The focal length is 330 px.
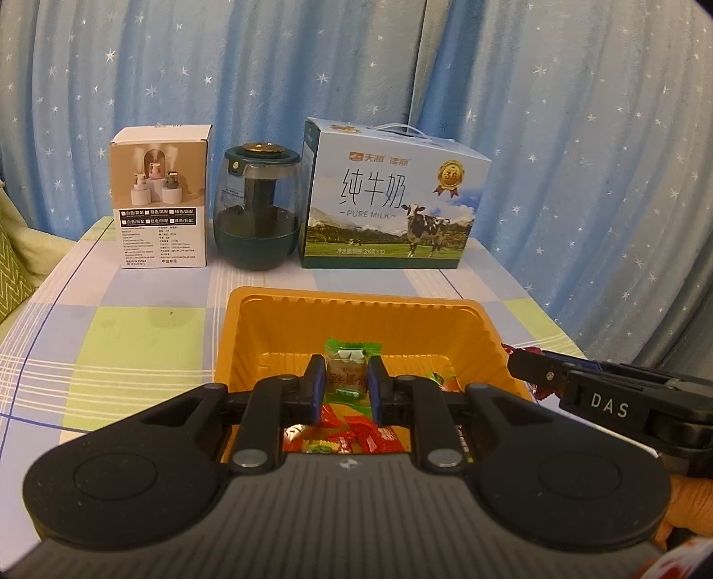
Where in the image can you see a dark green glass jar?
[257,209]

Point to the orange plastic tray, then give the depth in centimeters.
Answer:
[356,311], 33.1 centimeters

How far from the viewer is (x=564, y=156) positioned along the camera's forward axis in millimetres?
619

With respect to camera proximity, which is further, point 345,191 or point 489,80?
point 489,80

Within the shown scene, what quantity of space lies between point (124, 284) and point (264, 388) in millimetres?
397

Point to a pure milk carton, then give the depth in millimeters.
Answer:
(393, 197), 459 millimeters

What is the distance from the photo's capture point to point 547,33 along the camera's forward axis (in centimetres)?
46.2

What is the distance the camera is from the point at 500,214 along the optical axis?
27.92 inches

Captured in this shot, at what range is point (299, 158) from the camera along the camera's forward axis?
41.5 centimetres

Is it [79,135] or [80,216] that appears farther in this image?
[80,216]

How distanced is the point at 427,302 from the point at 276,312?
0.512 ft

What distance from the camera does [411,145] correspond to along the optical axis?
0.420m

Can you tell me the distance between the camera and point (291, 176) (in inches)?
16.20

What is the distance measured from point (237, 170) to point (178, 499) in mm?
391

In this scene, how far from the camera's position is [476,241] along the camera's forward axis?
0.696 m

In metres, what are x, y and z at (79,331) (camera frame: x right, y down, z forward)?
(-0.314, 0.058, 0.293)

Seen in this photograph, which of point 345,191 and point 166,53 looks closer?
point 345,191

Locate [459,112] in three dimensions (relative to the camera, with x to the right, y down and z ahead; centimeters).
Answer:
(22.5, -34.3, 58.5)

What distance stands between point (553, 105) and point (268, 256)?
2.199 ft

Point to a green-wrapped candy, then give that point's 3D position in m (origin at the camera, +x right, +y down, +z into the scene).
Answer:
(348, 371), at (0.000, 0.041, 0.149)

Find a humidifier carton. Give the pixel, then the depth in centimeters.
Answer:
(161,197), 37.0 centimeters

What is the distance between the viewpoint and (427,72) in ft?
1.685
